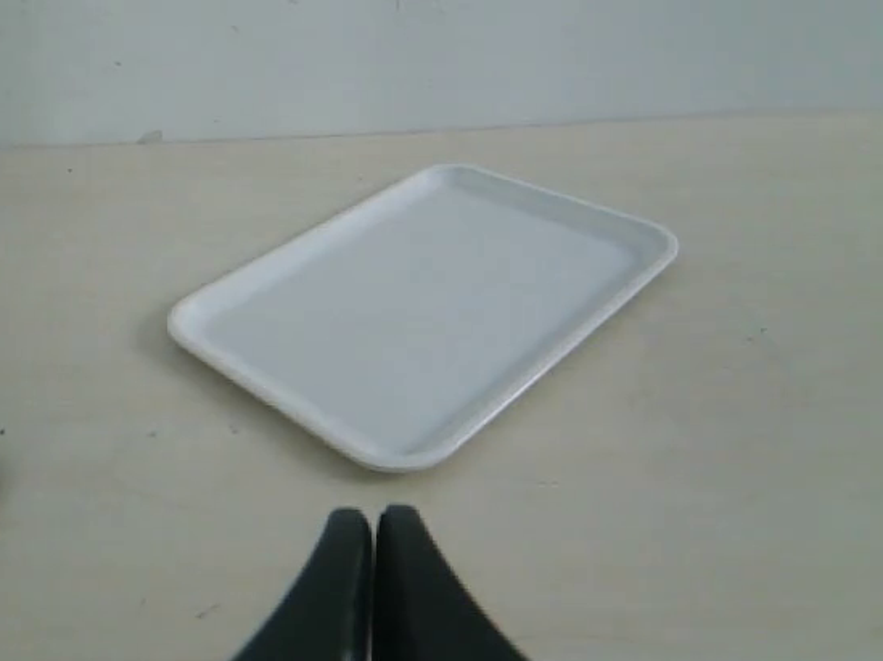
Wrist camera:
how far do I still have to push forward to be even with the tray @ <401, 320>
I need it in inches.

roughly 12 in

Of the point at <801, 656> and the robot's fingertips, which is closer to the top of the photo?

the robot's fingertips

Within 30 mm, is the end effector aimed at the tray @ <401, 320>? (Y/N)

N

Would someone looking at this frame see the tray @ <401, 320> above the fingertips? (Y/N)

Y

